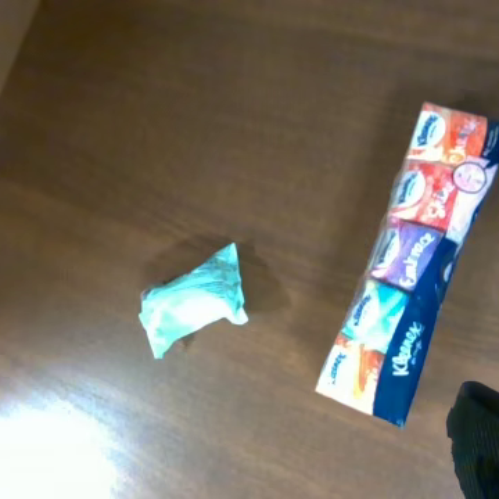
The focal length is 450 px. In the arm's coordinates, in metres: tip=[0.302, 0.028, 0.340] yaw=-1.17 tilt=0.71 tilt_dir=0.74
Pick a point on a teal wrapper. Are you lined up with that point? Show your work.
Teal wrapper: pixel (198, 298)
Going straight down, the gripper lands at: (330, 361)
Offset right in the picture ≈ -0.123 m
Offset up in the picture ≈ 0.056 m
Picture right, in the arm's axes = (cos(yaw), sin(yaw)) = (cos(-1.17), sin(-1.17)) = (0.390, -0.921)
Picture up, in the arm's axes = (-sin(yaw), cos(yaw)) = (0.921, 0.390)
Move = offset right × picture right + offset up × picture up = -0.123 × (0.390, -0.921) + 0.056 × (0.921, 0.390) = (0.004, 0.135) m
Goal = tip + move = (0.302, 0.028) + (0.004, 0.135) = (0.306, 0.163) m
Length of the move = √(0.004² + 0.135²) = 0.135 m
Lined up (within 0.02 m)? 0.135 ≥ 0.02, so no
